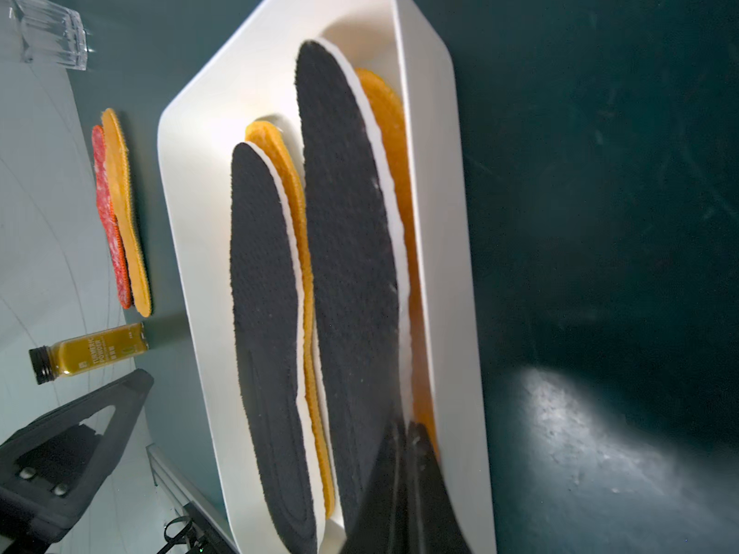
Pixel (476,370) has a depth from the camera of 4.5 in.
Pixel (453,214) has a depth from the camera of 4.0 in.
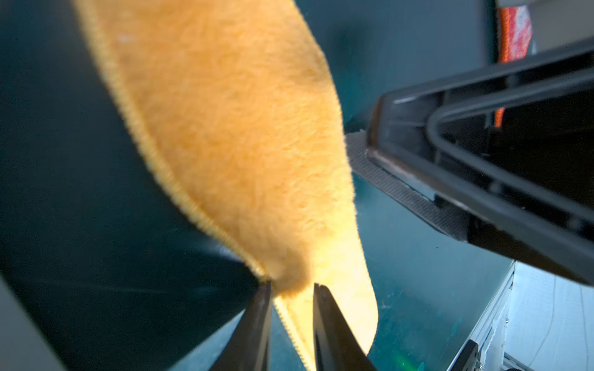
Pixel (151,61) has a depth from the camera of 2.4 in.
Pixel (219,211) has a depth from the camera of 2.9 in.
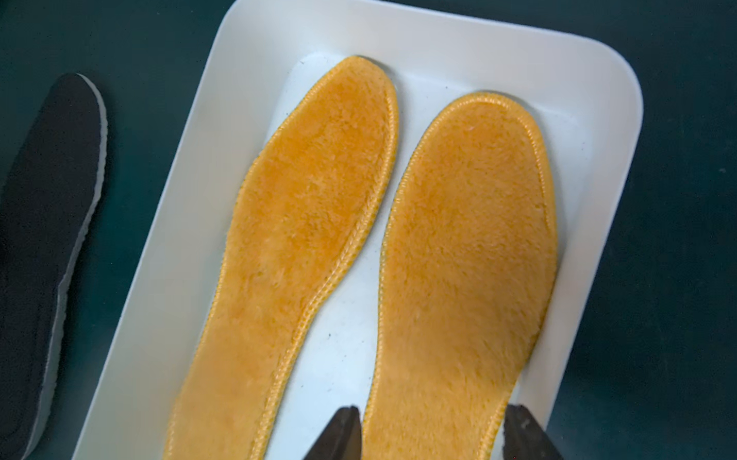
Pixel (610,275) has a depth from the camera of 5.5 in.
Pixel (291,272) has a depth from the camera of 7.5 in.
